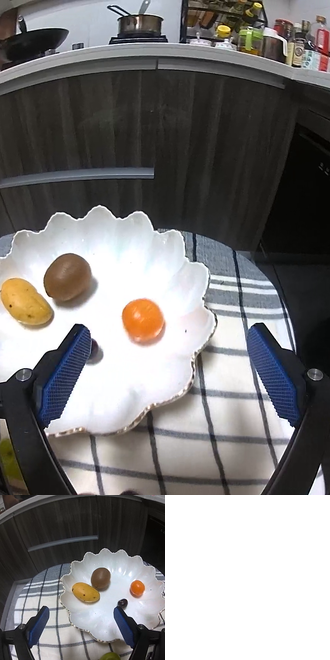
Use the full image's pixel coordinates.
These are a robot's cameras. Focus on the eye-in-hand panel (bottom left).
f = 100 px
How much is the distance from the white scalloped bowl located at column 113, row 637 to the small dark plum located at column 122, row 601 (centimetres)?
Approximately 9.6 cm
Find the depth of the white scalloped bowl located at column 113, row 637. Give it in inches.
Approximately 6.1 in
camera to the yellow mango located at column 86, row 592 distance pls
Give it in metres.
Approximately 0.239 m
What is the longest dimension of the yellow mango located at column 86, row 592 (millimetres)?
Approximately 80 mm
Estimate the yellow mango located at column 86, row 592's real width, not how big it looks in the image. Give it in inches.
Approximately 1.8 in
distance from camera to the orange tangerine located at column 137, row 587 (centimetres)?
Approximately 23.2 cm
